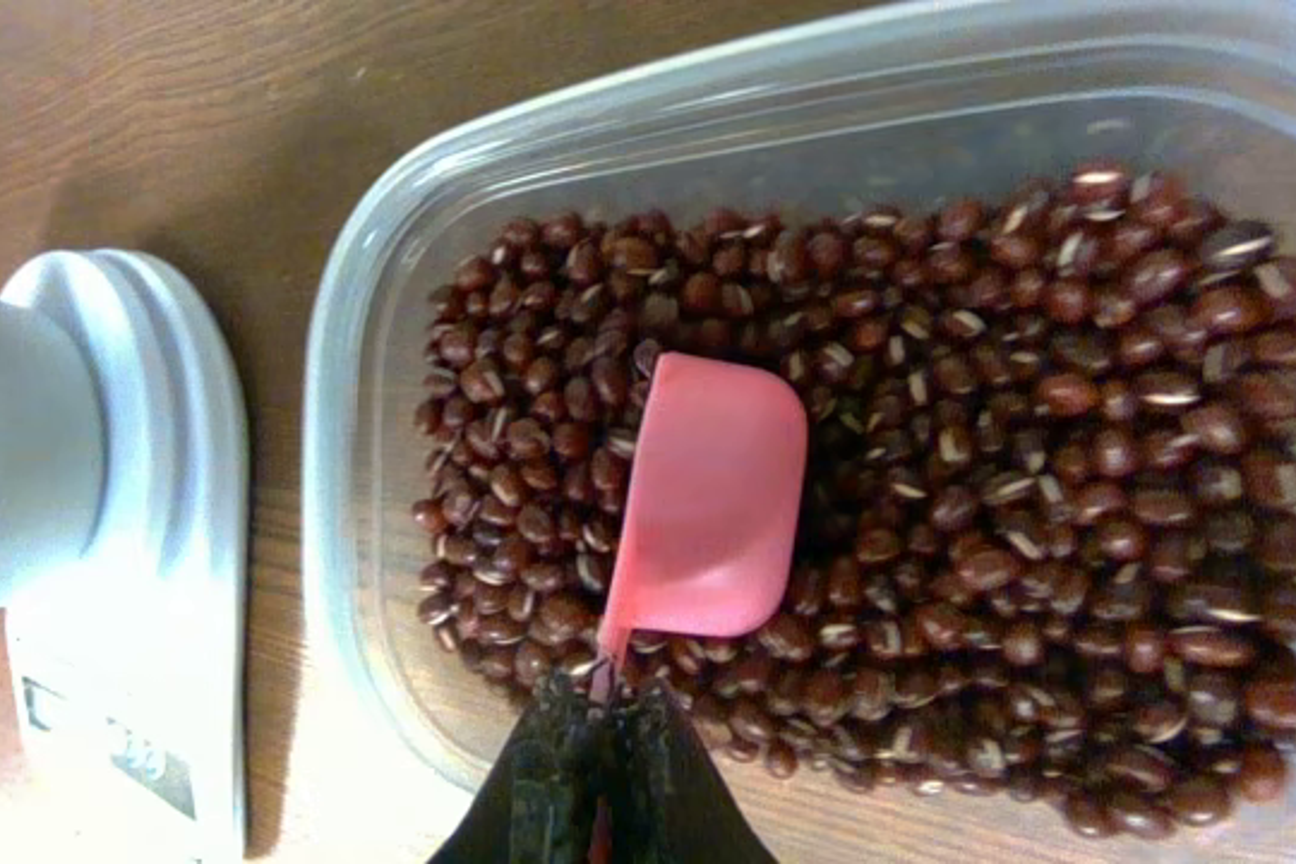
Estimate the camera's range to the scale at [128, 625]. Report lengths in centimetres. About 28 centimetres
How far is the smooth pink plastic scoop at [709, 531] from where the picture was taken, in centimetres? About 12 centimetres
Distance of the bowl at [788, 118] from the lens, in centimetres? About 11 centimetres
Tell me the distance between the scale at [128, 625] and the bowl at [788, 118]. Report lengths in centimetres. About 28 centimetres
